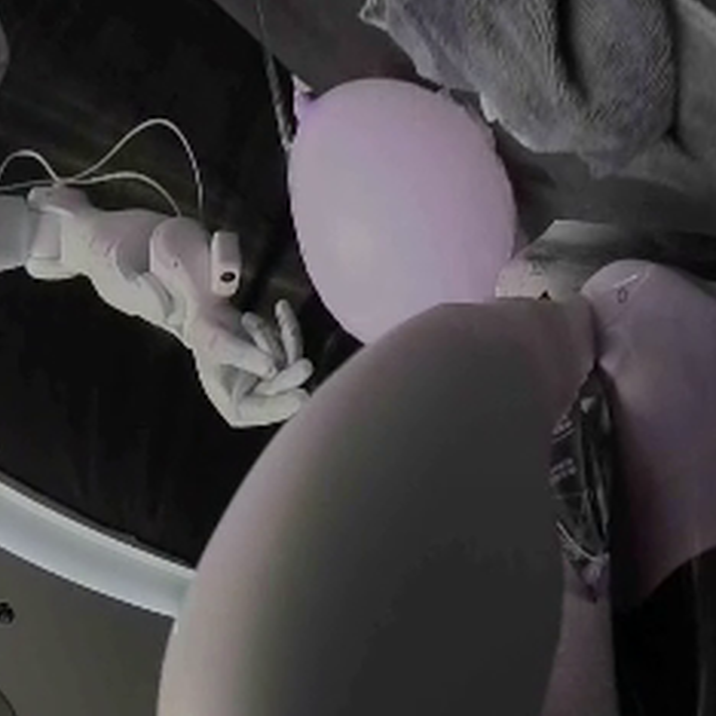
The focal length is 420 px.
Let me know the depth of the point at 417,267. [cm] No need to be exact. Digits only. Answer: 26
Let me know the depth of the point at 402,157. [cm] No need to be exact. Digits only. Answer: 24
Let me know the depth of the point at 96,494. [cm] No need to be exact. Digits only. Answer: 142
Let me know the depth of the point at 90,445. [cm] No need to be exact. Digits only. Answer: 133
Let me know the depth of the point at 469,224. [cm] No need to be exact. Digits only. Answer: 25
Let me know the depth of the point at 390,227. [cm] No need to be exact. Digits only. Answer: 25
